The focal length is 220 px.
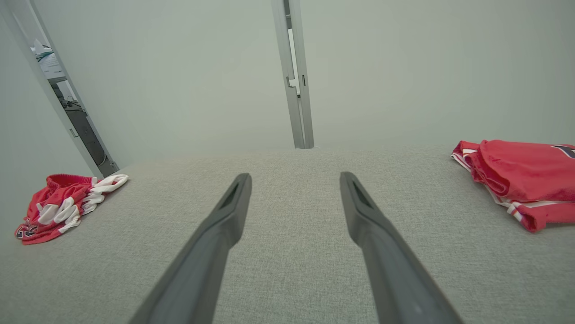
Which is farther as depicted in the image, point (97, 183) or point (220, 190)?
point (97, 183)

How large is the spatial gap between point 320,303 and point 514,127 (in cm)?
85.4

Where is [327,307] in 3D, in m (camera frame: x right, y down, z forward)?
(0.038, 0.136, 0.205)

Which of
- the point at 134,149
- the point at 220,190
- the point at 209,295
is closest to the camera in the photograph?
the point at 209,295

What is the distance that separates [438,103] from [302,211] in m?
0.638

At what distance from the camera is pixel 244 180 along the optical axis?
0.337ft

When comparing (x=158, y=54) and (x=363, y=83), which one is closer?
(x=363, y=83)

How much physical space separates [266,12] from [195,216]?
2.114 feet

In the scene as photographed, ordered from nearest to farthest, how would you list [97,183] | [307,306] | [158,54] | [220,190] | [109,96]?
[307,306] < [220,190] < [97,183] < [158,54] < [109,96]

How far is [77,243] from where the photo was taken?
34.5cm

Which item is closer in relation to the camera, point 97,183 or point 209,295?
point 209,295

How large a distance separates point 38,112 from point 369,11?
1152 mm

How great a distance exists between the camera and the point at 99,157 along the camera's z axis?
1127mm

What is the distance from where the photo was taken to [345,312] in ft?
0.651

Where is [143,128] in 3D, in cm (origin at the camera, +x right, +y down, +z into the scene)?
(-65.7, -15.5, 100.7)

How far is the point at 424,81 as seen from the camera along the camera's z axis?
66.8 centimetres

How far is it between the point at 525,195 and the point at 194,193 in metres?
0.475

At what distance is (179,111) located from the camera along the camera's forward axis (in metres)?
0.922

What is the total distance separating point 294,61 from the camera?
2.402 feet

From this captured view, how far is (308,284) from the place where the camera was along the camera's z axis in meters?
0.225

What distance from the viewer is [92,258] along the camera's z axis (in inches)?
12.19

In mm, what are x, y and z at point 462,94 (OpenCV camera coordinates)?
(535, -204, 658)

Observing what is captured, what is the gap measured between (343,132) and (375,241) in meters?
0.765
